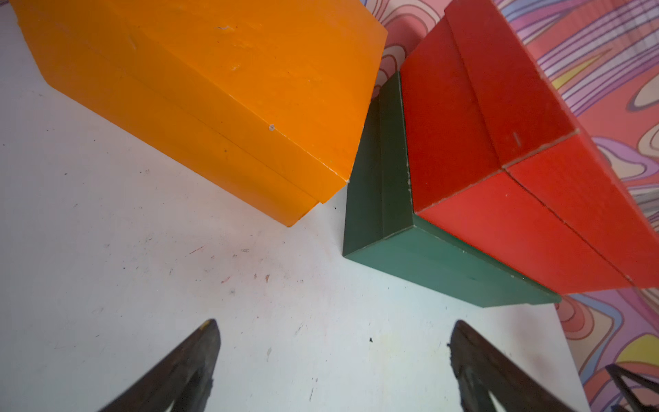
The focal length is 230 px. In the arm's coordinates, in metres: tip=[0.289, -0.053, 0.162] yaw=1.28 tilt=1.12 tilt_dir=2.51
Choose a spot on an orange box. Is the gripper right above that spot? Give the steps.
Orange box: pixel (239, 84)
Spot straight below the gripper: (231, 343)
Offset right in the picture ~ -0.058 m, ignoring height (the point only appears right of the landing spot because of the viewpoint)
Offset up in the picture ~ 0.146 m
Picture right, in the arm's axes = (cos(yaw), sin(yaw)) = (cos(1.28), sin(1.28)) = (0.287, 0.958)
Picture up, in the arm's axes = (-sin(yaw), cos(yaw)) = (-0.958, 0.287)
Move = offset right * picture right + offset up * picture up = -0.058 * (0.287, 0.958) + 0.146 * (-0.958, 0.287) = (-0.157, -0.014) m
Goal = tip + move = (0.289, -0.053) + (-0.157, -0.014) = (0.132, -0.067) m
Distance to move = sqrt((-0.157)**2 + (-0.014)**2) = 0.158 m
Lined up (within 0.02 m)? 0.158 >= 0.02, so no
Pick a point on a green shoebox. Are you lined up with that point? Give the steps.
Green shoebox: pixel (392, 241)
Spot straight below the gripper: (231, 343)
Offset right in the picture ~ 0.120 m
Offset up in the picture ~ 0.086 m
Picture right, in the arm's axes = (cos(yaw), sin(yaw)) = (cos(1.28), sin(1.28)) = (0.287, 0.958)
Picture up, in the arm's axes = (-sin(yaw), cos(yaw)) = (-0.958, 0.287)
Move = offset right * picture right + offset up * picture up = 0.120 * (0.287, 0.958) + 0.086 * (-0.958, 0.287) = (-0.048, 0.140) m
Goal = tip + move = (0.289, -0.053) + (-0.048, 0.140) = (0.241, 0.087) m
Distance to move = sqrt((-0.048)**2 + 0.140**2) = 0.148 m
Lined up (within 0.02 m)? 0.148 >= 0.02, so no
